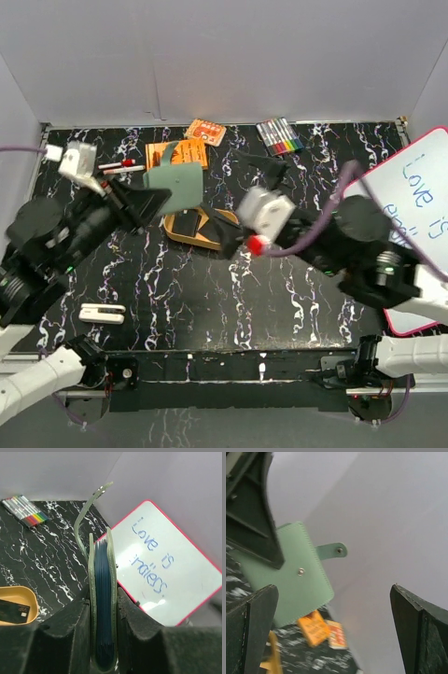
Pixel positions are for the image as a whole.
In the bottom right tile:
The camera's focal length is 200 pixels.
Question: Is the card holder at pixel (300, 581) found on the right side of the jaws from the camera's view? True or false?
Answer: False.

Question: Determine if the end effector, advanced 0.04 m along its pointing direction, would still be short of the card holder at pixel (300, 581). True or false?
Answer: True.

